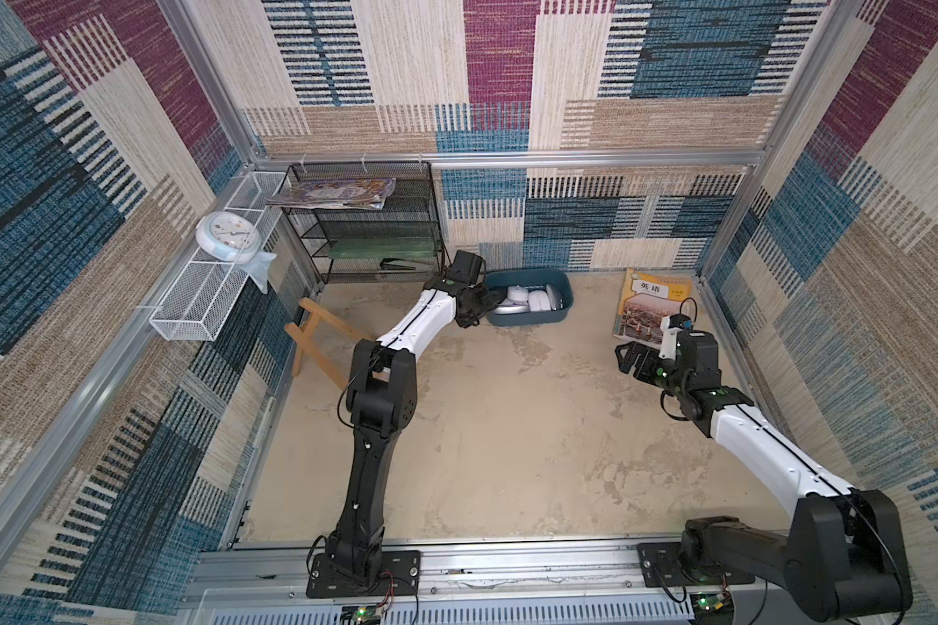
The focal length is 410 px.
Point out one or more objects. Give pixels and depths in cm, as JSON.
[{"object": "magazine on shelf top", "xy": [333, 190], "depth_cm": 91.8}, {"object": "white wire basket", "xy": [234, 234], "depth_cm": 76.7}, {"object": "white round clock", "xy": [229, 235], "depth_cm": 76.2}]
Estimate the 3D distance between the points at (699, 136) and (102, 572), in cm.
134.3
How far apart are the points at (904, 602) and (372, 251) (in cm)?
102.5
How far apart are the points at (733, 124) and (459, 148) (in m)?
0.621
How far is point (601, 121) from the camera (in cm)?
90.8
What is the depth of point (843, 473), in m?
0.789
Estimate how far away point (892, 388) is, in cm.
68.3
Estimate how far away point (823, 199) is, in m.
0.816
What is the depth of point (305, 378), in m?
1.021
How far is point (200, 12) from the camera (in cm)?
73.6
